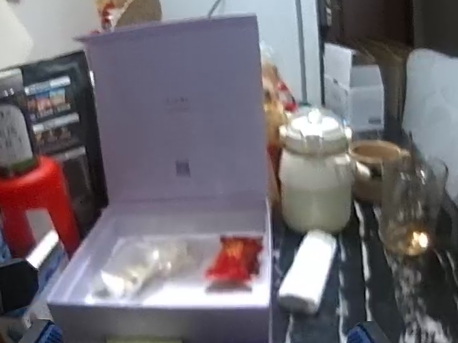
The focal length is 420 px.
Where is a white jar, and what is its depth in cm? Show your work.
Pixel: (315, 169)
Edges: (315, 229), (317, 107)
Span in pixels = √((317 − 315)² + (229 − 107)²) = 122 px
Physical span ≈ 15.8 cm
Depth = focal length × physical span / span in pixels = 420 × 15.8 / 122 = 54.4 cm
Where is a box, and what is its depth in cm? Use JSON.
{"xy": [178, 88], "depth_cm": 52.3}
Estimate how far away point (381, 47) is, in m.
1.378
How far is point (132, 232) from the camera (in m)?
0.602
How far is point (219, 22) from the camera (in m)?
0.484
